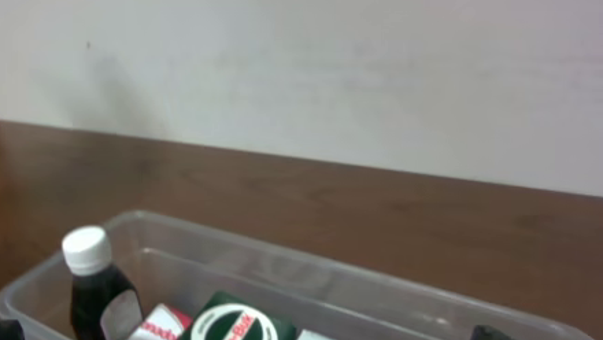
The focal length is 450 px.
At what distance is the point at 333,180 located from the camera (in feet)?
2.042

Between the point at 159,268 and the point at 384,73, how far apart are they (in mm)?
394

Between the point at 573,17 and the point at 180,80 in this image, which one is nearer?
the point at 573,17

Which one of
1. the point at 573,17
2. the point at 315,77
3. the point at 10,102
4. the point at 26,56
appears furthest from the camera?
the point at 10,102

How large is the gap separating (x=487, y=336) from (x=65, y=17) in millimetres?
856

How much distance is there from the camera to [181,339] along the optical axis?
0.884ft

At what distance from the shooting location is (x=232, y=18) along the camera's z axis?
0.644 meters

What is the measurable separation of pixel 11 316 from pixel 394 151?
0.511 metres

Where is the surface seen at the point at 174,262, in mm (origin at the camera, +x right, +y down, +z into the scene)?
(-100, 73, 340)

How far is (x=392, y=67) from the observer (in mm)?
596

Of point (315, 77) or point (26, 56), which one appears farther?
point (26, 56)

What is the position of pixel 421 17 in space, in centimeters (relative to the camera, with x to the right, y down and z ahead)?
(14.0, -18.1, 56.2)

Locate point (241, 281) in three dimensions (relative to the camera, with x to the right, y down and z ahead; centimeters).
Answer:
(-4.4, 8.2, 31.8)

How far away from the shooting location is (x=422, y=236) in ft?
1.624

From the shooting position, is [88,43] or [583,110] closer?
[583,110]

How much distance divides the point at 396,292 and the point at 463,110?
1.227ft

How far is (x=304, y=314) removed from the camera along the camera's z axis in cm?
30.4

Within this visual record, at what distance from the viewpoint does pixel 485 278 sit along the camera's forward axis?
1.402 ft

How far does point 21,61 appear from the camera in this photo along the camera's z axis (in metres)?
0.834

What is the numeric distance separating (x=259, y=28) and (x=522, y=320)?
510 mm

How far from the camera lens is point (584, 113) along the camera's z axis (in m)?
0.545

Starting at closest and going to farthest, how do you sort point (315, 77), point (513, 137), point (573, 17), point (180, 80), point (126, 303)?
1. point (126, 303)
2. point (573, 17)
3. point (513, 137)
4. point (315, 77)
5. point (180, 80)

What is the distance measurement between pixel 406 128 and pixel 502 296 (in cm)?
27.5
